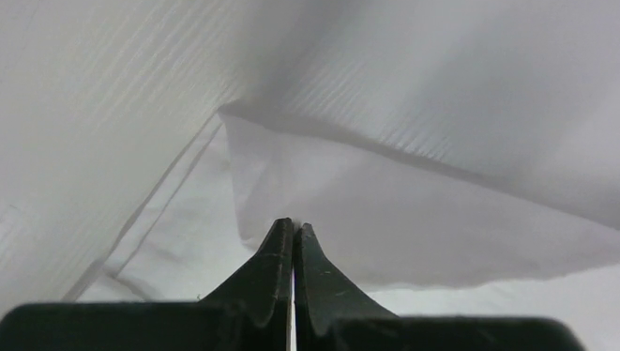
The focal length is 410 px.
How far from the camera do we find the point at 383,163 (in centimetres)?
21.0

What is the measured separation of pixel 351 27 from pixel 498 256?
151 millimetres

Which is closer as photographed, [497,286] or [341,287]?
[341,287]

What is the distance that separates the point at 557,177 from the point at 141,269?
0.233 m

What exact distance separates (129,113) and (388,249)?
15.4 centimetres

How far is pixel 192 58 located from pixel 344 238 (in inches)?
4.79

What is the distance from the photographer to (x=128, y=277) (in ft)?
0.748

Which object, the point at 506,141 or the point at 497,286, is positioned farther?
the point at 497,286

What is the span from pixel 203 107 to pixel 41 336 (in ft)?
0.570

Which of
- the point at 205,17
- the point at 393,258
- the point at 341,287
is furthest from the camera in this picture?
the point at 393,258

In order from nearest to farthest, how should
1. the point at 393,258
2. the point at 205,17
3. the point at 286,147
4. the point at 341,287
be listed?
the point at 341,287
the point at 205,17
the point at 286,147
the point at 393,258

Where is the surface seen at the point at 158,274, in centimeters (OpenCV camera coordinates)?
(-8.8, 5.7, 22.8)

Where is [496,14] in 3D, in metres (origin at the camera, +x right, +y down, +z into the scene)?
(0.085, -0.073, 0.188)

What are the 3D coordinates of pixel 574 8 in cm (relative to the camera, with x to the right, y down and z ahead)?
(12.0, -7.6, 18.9)

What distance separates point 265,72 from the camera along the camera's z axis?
19.2 centimetres

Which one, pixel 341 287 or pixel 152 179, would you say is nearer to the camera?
pixel 341 287

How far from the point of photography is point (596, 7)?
0.189 metres

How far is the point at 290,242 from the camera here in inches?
4.73

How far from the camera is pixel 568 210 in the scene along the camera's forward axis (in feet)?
0.737

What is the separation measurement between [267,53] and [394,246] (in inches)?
4.84

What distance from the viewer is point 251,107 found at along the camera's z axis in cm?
19.7

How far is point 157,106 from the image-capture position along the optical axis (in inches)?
7.68

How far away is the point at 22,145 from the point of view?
19.9cm
